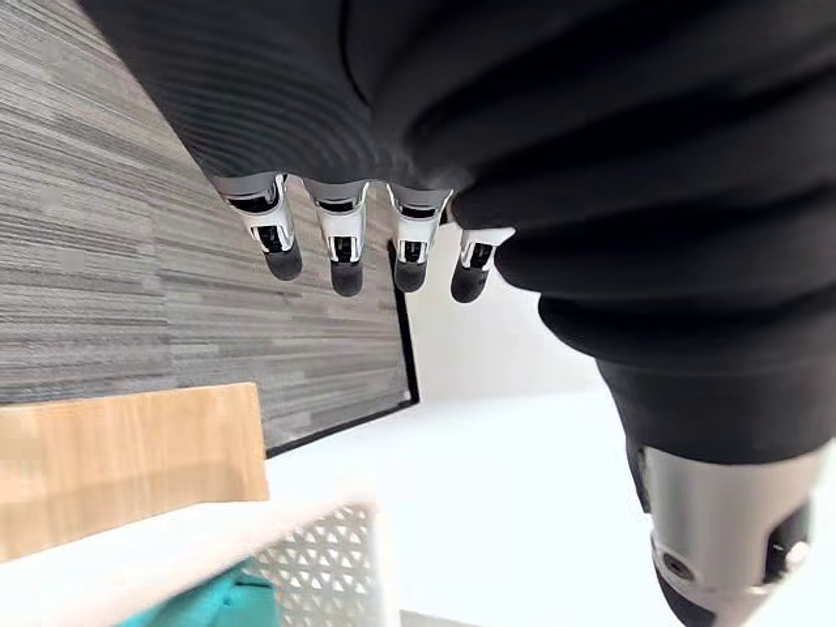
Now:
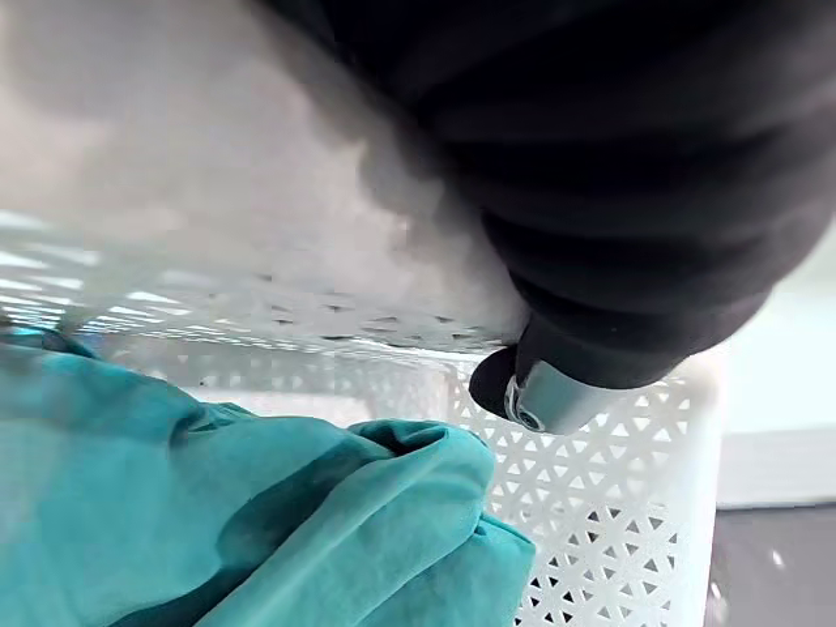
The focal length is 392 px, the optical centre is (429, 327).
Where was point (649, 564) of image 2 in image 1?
out of view
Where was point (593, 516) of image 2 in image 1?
out of view
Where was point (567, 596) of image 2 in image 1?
out of view
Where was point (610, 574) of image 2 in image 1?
out of view
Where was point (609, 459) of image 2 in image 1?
out of view
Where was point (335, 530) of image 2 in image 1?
out of view
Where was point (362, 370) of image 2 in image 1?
out of view
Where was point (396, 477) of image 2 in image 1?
out of view
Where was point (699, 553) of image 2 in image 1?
out of view
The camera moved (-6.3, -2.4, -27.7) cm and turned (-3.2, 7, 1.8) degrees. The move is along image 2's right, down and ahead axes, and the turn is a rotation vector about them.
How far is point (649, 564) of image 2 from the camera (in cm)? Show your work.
Same point in image 1: out of view, so can't triangulate
Depth: about 18.4 cm
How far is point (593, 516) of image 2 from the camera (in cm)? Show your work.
Same point in image 1: out of view, so can't triangulate
Depth: about 19.9 cm
